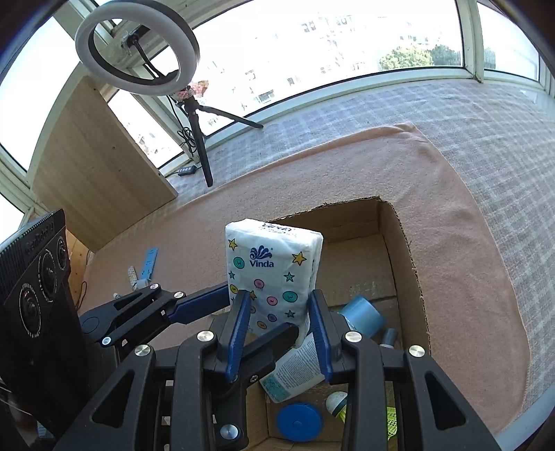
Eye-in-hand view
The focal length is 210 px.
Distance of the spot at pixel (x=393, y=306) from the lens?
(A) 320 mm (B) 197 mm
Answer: (B)
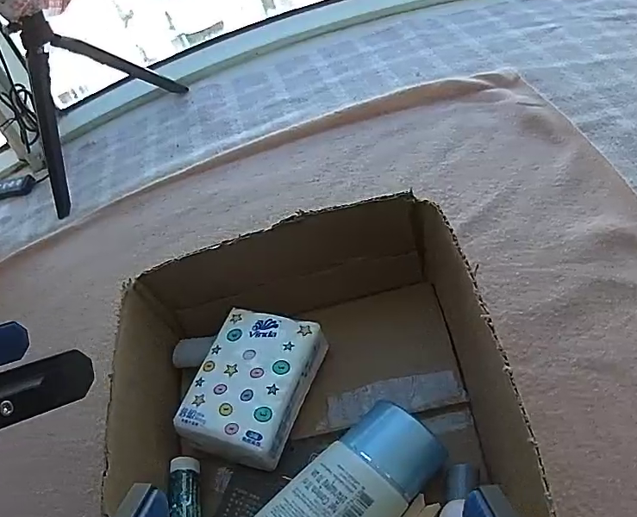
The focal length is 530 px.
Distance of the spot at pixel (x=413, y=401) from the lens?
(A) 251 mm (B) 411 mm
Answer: (A)
